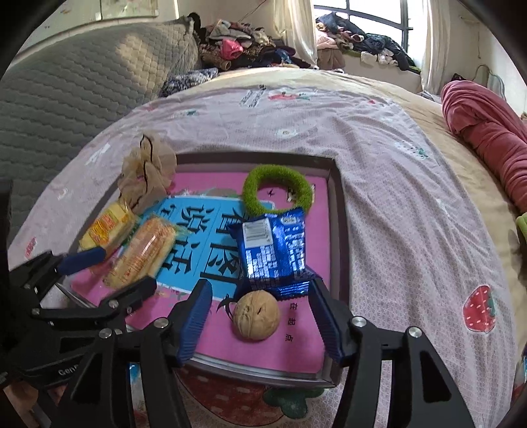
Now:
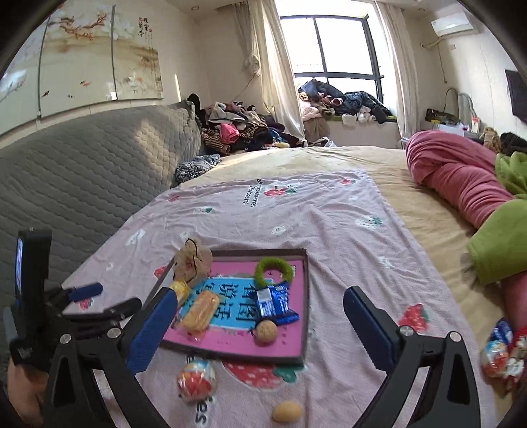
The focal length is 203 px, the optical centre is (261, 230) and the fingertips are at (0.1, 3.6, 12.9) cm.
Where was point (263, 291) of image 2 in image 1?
[256, 224]
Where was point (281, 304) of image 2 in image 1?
[292, 255]
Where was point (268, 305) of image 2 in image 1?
[264, 256]
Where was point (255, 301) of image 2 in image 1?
[238, 243]
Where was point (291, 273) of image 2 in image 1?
[309, 196]
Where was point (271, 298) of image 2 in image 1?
[271, 240]
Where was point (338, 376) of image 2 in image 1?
[382, 413]
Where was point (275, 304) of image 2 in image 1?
[280, 253]
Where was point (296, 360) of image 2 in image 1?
[314, 384]
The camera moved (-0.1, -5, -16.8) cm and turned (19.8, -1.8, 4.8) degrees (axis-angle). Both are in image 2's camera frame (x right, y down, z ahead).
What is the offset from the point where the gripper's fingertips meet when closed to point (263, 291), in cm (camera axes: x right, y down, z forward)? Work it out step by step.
Match in image 1: (256, 224)
Lens distortion: small
With the camera's turn undone = (256, 224) rotated by (-19.8, 1.8, -4.8) degrees = (265, 296)
Shift in y = 296 - 291 = 5 px, too small to triangulate
Depth ≈ 32.4 cm
Right of the camera ≈ 0.3 cm
Down from the camera ≈ 10.0 cm
Offset = (right, down, depth) - fingertips = (0.3, 10.0, 32.4) - (0.1, 3.6, 12.9) = (0.2, 6.4, 19.5) cm
Would closing now pinch that exact spot? no
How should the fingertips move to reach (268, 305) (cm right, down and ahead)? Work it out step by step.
Match in image 1: (264, 256)
Lens distortion: too large to triangulate
Depth ≈ 30.4 cm
Right of the camera ≈ 1.0 cm
Down from the camera ≈ 11.9 cm
Offset = (right, down, depth) - fingertips = (1.0, 11.9, 30.4) - (0.1, 3.6, 12.9) = (0.9, 8.3, 17.5) cm
Would closing now pinch that exact spot? no
